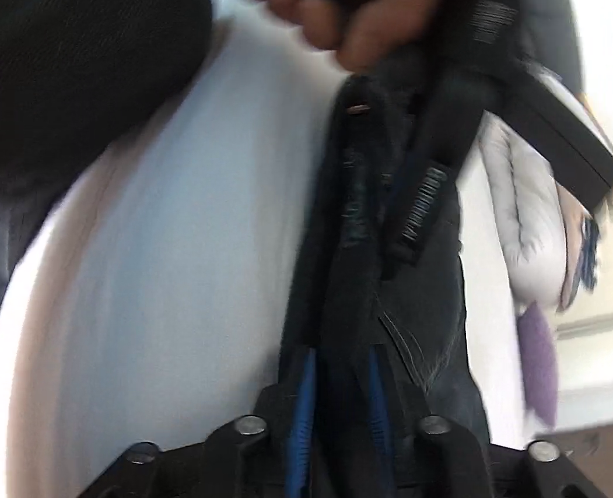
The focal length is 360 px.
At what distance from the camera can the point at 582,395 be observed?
2.01 meters

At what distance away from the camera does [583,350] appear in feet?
5.99

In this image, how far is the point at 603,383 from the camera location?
1912 millimetres

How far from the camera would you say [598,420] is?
184.1 cm

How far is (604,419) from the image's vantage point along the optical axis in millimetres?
1808

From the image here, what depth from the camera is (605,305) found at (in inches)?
71.23

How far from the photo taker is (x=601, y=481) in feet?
5.20

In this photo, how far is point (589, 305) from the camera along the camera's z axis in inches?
74.44

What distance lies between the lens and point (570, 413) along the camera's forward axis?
6.651ft
